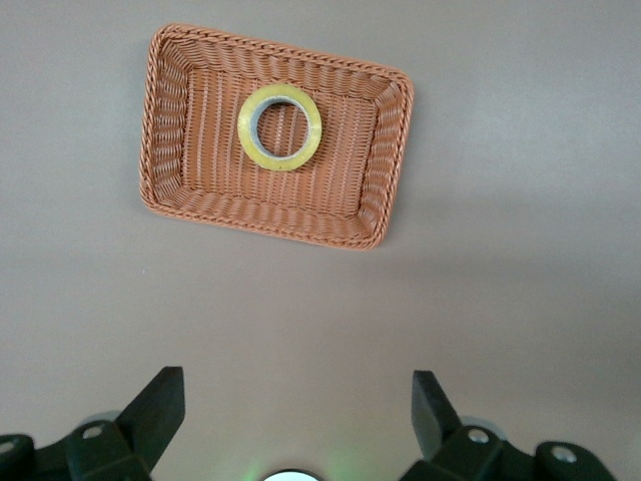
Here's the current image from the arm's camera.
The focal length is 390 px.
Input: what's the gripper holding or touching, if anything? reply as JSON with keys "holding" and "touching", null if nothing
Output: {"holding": null, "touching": null}
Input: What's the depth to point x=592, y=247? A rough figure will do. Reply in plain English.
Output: Point x=592, y=247 has a depth from the camera of 62 cm.
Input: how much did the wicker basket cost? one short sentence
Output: I can't tell the basket's price from the photo.
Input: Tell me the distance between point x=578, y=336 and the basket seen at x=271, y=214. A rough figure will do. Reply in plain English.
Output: The actual distance between point x=578, y=336 and the basket seen at x=271, y=214 is close to 55 cm.
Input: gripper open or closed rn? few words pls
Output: Open, fingers spread apart
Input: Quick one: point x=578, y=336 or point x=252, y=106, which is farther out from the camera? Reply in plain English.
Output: Between point x=252, y=106 and point x=578, y=336, the one lying at greater depth is point x=578, y=336.
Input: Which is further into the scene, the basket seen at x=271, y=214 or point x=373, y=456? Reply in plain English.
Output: Ranking the basket seen at x=271, y=214 and point x=373, y=456 by depth, the farther comes out as point x=373, y=456.
